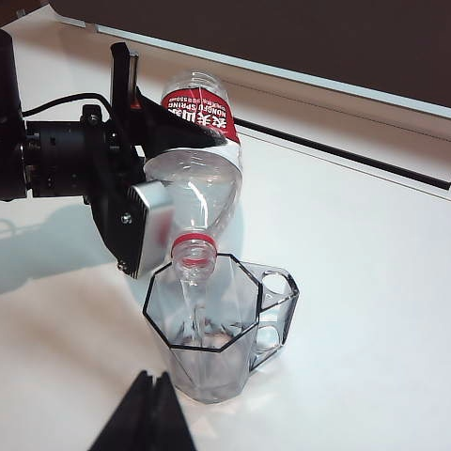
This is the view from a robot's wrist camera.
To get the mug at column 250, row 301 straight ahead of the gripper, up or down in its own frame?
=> It's down.
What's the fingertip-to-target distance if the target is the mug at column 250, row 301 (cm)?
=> 22.2 centimetres.
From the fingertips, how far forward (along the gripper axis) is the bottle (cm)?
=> 19.4 centimetres ahead.
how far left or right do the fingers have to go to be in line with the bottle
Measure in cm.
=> For the bottle: 0.9 centimetres to the right.
